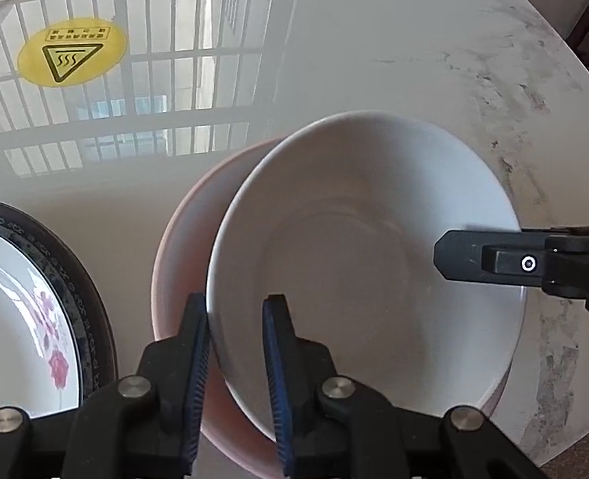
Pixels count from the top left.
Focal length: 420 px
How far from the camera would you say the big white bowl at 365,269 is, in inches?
approx. 6.9 in

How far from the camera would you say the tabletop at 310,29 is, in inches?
approx. 14.6 in

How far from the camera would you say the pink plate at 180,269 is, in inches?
approx. 6.1 in

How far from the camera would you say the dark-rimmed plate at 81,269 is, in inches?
approx. 7.5 in

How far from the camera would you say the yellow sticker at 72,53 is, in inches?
approx. 11.6 in

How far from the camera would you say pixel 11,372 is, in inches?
approx. 6.9 in

